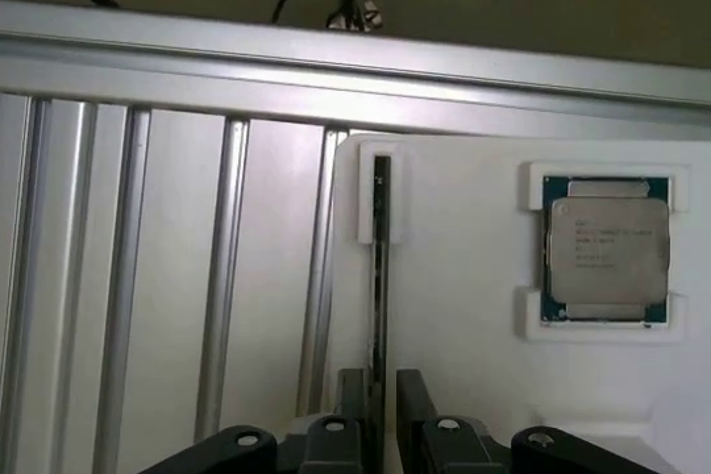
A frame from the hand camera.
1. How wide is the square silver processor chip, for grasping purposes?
1.6 in
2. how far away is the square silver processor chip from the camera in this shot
7.1 in
